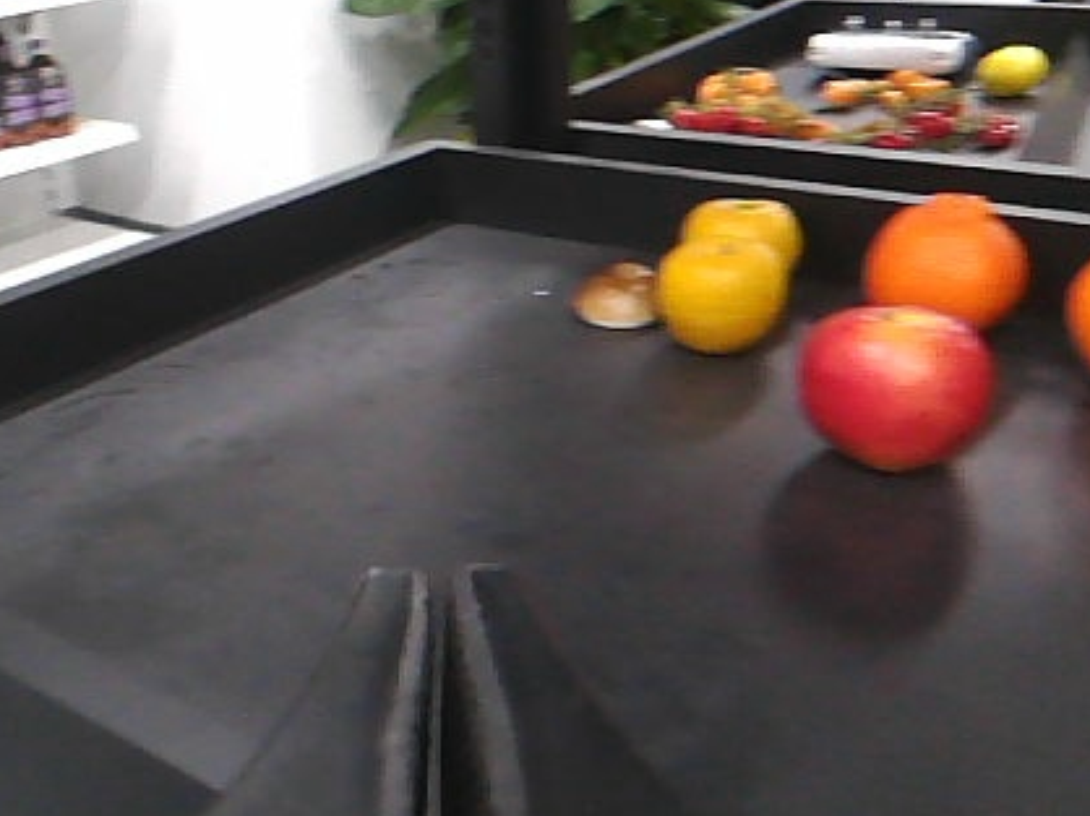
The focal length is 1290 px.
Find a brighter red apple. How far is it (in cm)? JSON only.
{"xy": [895, 381], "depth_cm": 67.6}
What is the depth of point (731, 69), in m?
1.605
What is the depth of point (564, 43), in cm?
117.2
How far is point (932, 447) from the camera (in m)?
0.688
